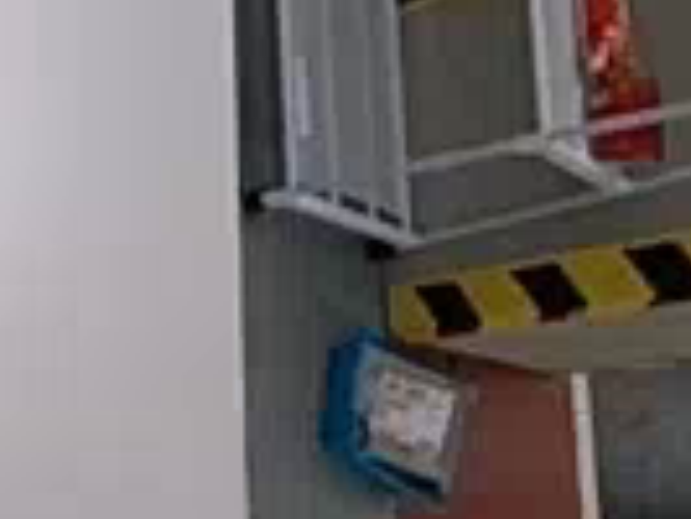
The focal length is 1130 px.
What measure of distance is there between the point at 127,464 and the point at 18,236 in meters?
0.09

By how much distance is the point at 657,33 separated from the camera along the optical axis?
197.7 centimetres

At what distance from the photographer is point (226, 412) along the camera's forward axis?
0.42 meters

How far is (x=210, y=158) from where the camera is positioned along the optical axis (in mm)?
444

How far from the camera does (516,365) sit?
2676 mm

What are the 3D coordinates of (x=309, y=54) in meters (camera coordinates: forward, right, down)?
(2.011, -0.073, -0.352)

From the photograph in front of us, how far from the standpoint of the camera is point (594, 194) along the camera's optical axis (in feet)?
6.30

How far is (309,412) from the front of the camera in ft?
6.26

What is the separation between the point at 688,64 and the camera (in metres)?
1.94

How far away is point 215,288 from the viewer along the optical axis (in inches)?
16.96

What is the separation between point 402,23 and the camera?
2.25 m

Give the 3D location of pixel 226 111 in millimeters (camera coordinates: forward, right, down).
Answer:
(456, -49, -59)

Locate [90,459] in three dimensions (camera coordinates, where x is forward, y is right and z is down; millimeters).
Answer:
(363, -84, 66)
